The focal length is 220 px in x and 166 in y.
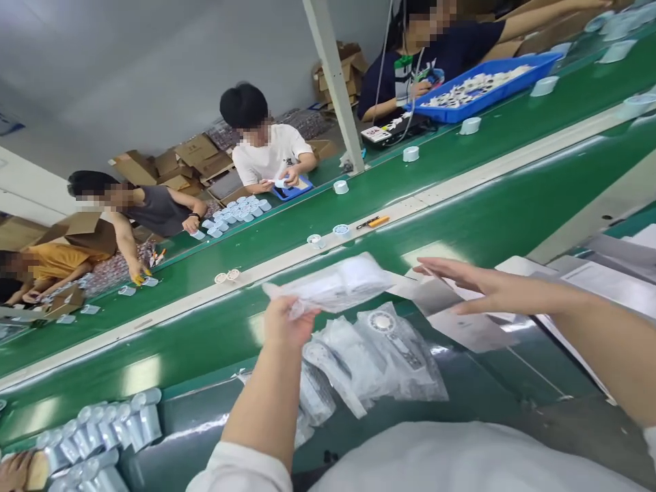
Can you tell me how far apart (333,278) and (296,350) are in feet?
0.50

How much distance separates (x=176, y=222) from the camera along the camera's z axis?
1.23 meters

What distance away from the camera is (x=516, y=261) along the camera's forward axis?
24.97 inches

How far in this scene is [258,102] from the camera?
0.85 m

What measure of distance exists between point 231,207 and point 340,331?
3.074 ft

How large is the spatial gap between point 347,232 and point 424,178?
506mm

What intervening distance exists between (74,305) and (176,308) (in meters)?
0.83

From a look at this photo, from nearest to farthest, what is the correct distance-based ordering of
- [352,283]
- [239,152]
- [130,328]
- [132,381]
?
[352,283] → [130,328] → [239,152] → [132,381]

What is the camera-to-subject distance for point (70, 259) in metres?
1.16

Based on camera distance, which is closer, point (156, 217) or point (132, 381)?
point (156, 217)

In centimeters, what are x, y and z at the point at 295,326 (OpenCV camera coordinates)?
(-5.0, 16.2, 32.3)

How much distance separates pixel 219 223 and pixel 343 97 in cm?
80.8

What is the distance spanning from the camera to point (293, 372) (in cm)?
30.2

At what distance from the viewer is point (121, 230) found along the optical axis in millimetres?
981

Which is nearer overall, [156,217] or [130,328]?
[130,328]

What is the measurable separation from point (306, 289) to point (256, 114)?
1047mm

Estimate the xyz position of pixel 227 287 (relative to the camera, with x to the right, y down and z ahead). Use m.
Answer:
(-0.400, 0.219, 0.792)

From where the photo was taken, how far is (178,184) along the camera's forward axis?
265.3cm

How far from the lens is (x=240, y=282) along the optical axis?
0.78 meters

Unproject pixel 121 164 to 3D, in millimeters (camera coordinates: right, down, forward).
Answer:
(-2764, -1476, 2360)

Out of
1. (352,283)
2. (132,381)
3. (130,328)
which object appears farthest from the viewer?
(132,381)

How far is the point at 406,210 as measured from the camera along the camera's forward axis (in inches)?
32.39
